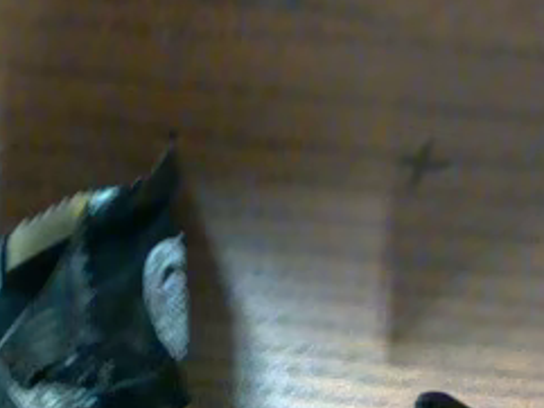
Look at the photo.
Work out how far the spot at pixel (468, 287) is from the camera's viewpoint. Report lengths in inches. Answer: About 4.4 inches from the camera.
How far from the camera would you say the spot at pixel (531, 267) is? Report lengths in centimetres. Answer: Its depth is about 11.3 centimetres.
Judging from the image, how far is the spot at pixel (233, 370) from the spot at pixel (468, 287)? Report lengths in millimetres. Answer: I get 35 millimetres.
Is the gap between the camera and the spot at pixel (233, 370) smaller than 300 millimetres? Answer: Yes.
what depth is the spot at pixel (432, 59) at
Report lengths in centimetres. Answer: Roughly 9.8 centimetres.
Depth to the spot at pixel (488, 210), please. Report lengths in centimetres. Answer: Roughly 10.8 centimetres from the viewpoint.
